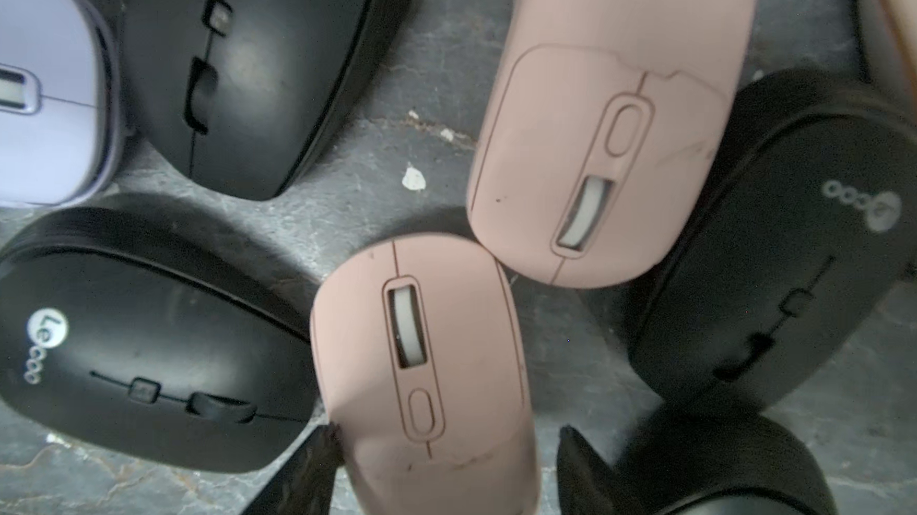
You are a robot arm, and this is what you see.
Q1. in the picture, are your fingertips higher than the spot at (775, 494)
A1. yes

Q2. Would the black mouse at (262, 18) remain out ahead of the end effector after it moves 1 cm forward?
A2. yes

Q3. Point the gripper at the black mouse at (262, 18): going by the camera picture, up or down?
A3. up

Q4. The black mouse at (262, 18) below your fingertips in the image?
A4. no

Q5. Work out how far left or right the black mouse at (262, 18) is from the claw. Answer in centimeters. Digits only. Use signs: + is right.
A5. -4.4

